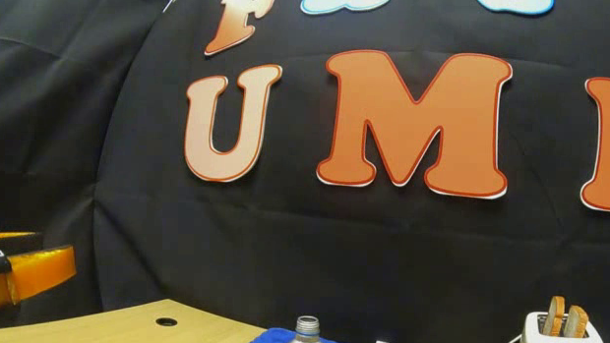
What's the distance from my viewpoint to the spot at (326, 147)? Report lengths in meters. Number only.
0.613

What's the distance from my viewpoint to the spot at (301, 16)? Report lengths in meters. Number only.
0.692

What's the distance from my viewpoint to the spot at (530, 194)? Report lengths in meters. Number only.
0.448

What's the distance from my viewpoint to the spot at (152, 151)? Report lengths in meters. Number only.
0.852

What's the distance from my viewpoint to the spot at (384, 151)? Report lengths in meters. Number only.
0.561

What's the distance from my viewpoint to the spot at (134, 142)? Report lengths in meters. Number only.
0.905

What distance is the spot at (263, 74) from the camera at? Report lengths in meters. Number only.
0.696

